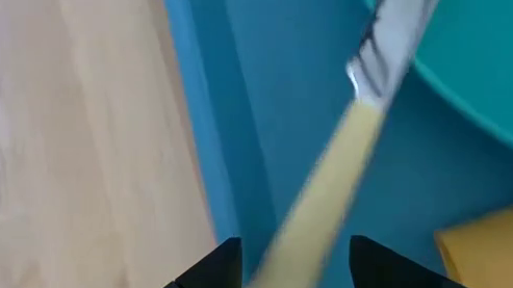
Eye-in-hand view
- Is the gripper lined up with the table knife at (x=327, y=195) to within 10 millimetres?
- nope
